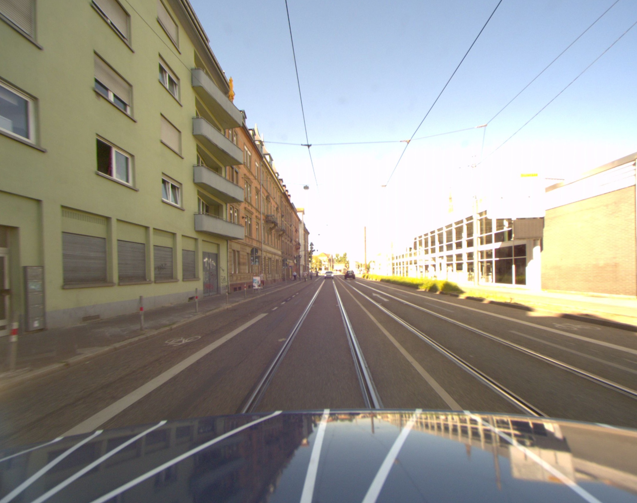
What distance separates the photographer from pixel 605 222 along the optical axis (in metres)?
11.9

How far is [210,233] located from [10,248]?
9.40 meters

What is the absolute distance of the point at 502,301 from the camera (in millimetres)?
12497

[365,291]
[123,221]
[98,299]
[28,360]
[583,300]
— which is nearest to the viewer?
[28,360]

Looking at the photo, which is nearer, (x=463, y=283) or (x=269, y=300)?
(x=269, y=300)

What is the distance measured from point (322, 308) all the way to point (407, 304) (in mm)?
4082

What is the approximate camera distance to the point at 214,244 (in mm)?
18663

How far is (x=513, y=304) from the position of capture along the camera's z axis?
11955mm

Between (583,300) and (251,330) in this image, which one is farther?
(583,300)

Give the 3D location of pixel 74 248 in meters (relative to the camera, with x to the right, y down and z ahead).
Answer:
(-7.53, -0.05, 8.71)

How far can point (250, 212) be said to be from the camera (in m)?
26.7

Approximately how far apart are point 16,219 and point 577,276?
21503 mm

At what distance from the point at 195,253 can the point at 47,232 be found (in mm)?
8339

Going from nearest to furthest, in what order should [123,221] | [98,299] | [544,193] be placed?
[98,299], [123,221], [544,193]

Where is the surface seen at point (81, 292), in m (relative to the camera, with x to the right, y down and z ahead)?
(-7.28, 1.29, 8.54)

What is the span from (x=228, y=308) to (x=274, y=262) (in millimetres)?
24292

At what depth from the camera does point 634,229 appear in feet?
35.1

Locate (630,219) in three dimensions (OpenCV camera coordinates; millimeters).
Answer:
(12784, -1273, 10866)

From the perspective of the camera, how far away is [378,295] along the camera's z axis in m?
17.2

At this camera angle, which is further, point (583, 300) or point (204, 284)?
point (204, 284)

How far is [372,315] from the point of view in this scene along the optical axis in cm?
971

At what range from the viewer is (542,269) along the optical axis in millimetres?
15306

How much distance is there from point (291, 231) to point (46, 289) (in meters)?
48.8
